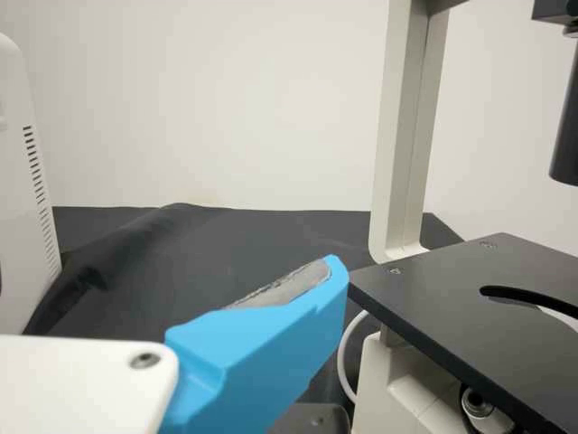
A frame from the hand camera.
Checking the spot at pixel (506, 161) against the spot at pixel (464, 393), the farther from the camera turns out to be the spot at pixel (506, 161).
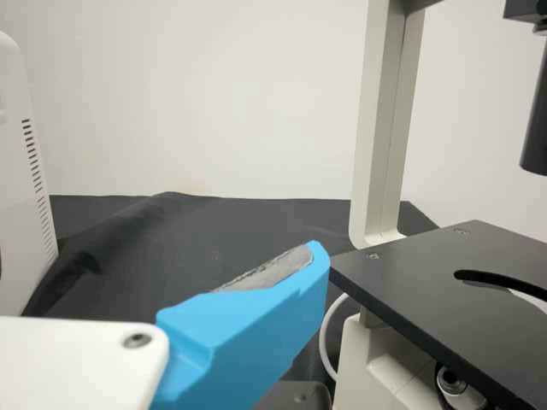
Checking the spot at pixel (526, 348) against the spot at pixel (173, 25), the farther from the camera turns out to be the spot at pixel (173, 25).
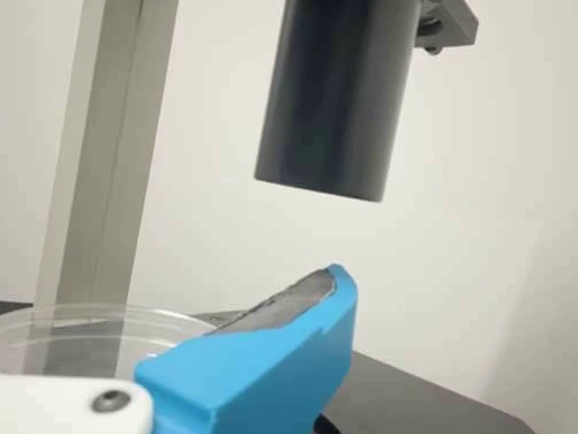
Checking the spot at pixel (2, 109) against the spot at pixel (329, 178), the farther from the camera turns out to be the spot at pixel (2, 109).
